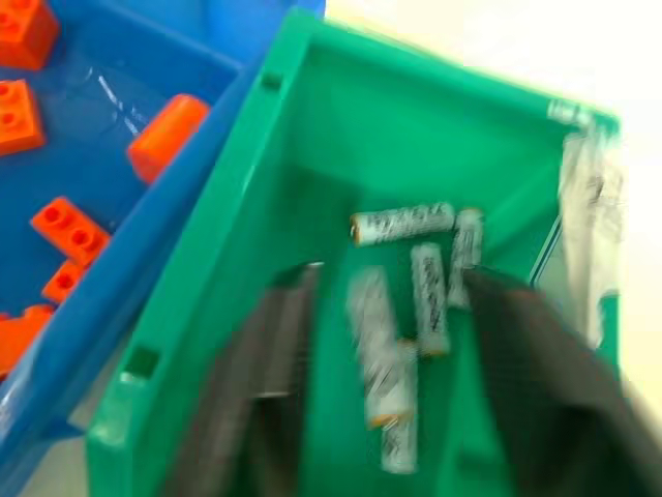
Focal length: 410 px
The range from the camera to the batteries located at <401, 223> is 7 inches.
